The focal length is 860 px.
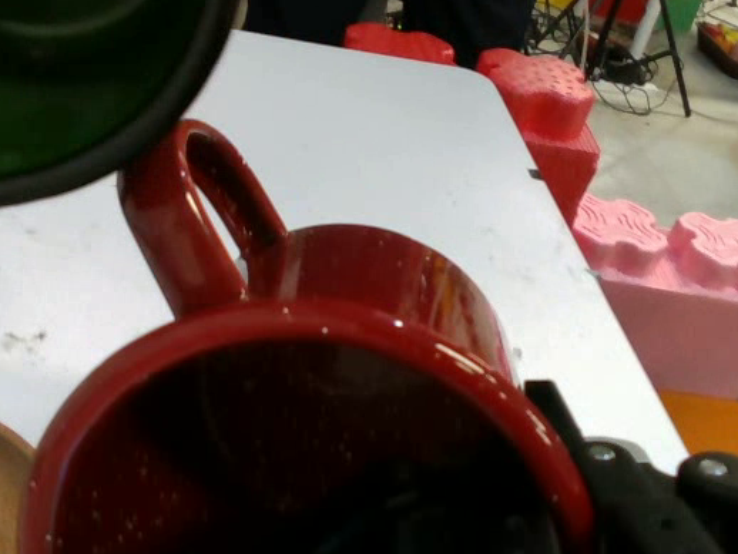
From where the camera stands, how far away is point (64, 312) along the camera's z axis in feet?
1.304

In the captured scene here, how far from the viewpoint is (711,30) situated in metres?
2.997

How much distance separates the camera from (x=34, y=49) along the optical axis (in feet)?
0.563

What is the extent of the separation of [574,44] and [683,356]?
5.924ft

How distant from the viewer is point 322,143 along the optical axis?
0.595 meters

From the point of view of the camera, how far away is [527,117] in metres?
0.897

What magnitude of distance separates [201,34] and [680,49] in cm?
316.4

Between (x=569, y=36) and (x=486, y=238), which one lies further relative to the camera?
(x=569, y=36)

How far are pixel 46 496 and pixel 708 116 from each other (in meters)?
2.605

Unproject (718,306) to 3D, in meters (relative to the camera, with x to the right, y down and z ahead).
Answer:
(0.414, 0.036, 1.030)

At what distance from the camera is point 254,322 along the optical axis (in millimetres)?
118

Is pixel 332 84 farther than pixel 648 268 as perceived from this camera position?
No

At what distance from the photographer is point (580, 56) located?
104.60 inches

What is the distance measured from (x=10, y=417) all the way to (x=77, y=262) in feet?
0.362

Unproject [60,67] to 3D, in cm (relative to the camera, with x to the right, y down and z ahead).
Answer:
(-5.9, -4.0, 16.8)

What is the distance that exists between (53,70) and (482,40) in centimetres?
93.2

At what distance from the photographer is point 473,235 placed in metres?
0.531

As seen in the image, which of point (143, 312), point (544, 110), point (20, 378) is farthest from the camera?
point (544, 110)

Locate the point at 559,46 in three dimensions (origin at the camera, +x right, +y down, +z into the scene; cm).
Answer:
(59.9, -72.9, 273.4)

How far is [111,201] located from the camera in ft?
1.582

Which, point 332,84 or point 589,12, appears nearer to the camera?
point 332,84

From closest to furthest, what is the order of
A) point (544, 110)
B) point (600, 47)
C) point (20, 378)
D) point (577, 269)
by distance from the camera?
1. point (20, 378)
2. point (577, 269)
3. point (544, 110)
4. point (600, 47)

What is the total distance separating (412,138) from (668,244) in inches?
22.26
